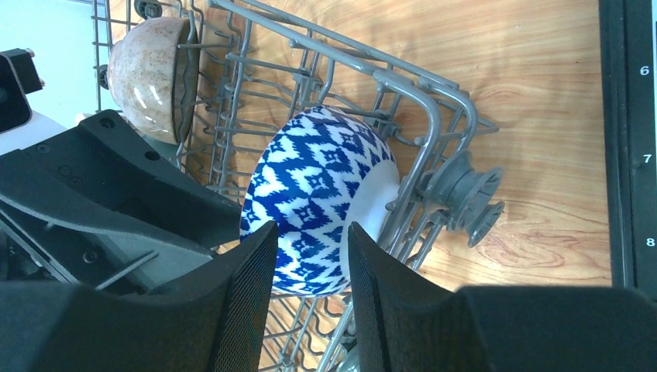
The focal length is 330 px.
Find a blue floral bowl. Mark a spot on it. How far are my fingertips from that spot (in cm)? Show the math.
Where the fingertips would meet: at (312, 228), depth ≈ 14.9 cm
Blue floral bowl: at (325, 180), depth ≈ 15.1 cm
Ahead = object depth - fingertip depth = 15.1 - 14.9 = 0.2 cm
Right of the fingertips ≈ 0.6 cm
Down from the fingertips ≈ -2.1 cm
Total distance = √(ahead² + right² + down²) = √(0.2² + 0.6² + (-2.1)²) = 2.2 cm
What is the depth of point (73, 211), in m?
0.15
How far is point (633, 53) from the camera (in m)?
0.13
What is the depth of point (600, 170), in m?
0.16
